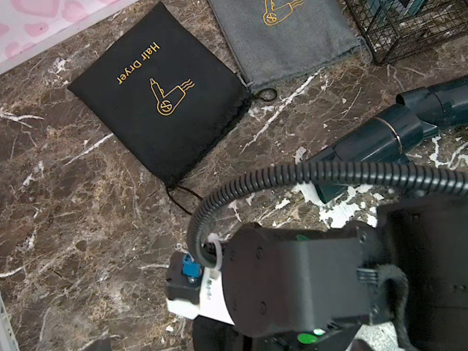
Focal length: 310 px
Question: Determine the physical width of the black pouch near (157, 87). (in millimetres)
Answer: 240 millimetres

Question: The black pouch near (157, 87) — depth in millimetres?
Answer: 515 millimetres

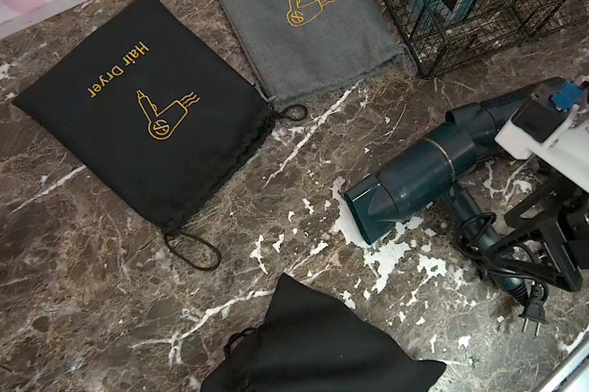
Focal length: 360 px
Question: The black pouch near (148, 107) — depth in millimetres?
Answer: 433 millimetres

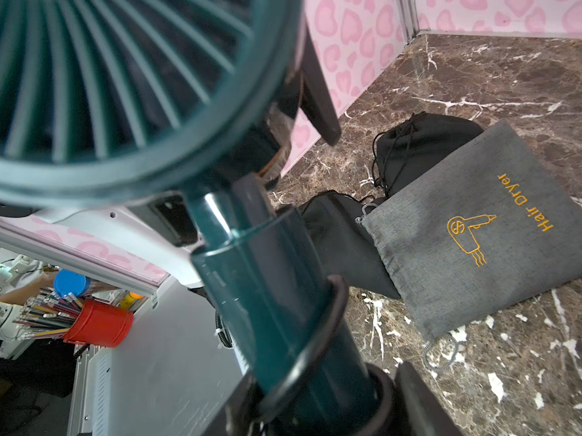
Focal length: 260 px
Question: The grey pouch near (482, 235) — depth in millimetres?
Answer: 350 millimetres

